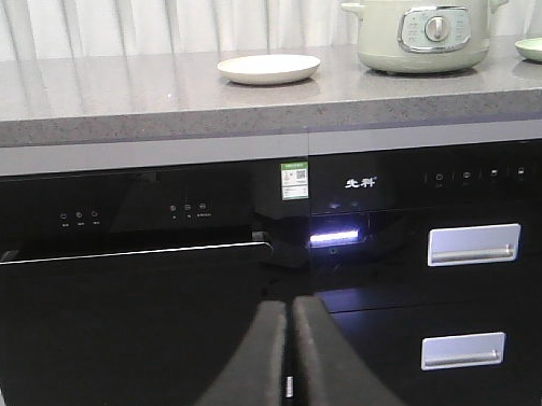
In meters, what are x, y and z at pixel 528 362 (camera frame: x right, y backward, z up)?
(0.521, -1.074, -0.323)

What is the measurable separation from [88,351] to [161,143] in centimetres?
42.0

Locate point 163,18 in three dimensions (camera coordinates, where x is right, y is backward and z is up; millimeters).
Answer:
(-273, -1368, 468)

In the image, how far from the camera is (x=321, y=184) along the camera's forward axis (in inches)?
35.11

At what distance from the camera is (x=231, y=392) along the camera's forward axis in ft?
0.261

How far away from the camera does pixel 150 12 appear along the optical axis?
135.9 centimetres

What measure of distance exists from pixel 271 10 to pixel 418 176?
2.331 ft

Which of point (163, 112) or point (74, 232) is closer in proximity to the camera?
point (163, 112)

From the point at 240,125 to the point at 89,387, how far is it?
1.906 feet

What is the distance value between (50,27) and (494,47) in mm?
1079

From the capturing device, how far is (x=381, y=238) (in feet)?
3.083

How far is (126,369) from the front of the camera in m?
1.011

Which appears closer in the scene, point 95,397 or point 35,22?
point 95,397

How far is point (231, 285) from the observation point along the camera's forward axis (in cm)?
95.5

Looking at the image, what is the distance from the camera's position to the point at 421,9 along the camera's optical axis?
890 mm

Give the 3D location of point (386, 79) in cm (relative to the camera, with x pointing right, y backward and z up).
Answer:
(20.7, -95.4, 22.3)

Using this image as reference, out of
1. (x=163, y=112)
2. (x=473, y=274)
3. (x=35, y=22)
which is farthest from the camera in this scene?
(x=35, y=22)

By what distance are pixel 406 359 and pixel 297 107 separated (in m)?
0.560

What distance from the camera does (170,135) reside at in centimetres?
83.7

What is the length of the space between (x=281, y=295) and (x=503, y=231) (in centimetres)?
41.4

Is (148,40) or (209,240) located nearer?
(209,240)

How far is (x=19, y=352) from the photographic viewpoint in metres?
0.975

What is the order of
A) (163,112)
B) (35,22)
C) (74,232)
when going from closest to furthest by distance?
(163,112), (74,232), (35,22)
